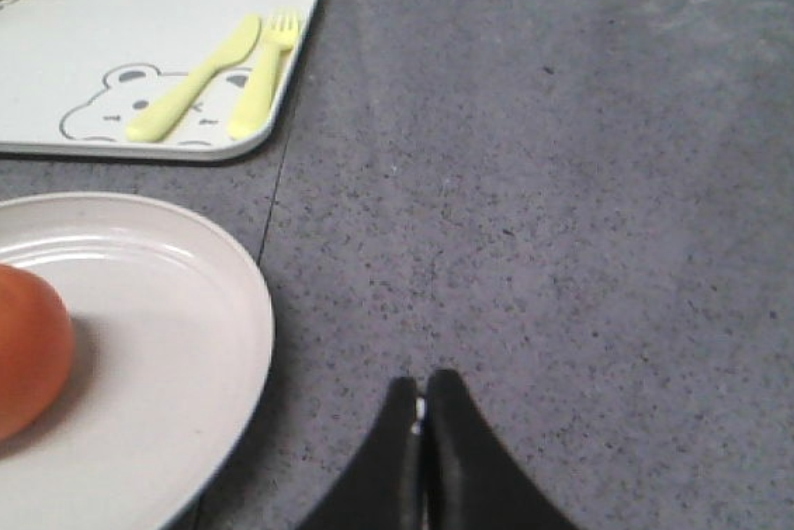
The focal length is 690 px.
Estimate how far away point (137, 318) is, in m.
0.307
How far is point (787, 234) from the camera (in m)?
0.357
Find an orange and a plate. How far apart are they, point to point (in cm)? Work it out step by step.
Orange: at (23, 322), depth: about 24.2 cm
Plate: at (166, 298), depth: about 31.2 cm
Offset across the image: about 2.4 cm
Depth offset = 31.2 - 24.2 = 7.0 cm
Straight-line distance = sqrt(offset across the image^2 + depth offset^2) = sqrt(2.4^2 + 7.0^2) = 7.4 cm
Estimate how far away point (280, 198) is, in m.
0.372
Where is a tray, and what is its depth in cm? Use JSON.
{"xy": [79, 45], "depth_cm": 48.3}
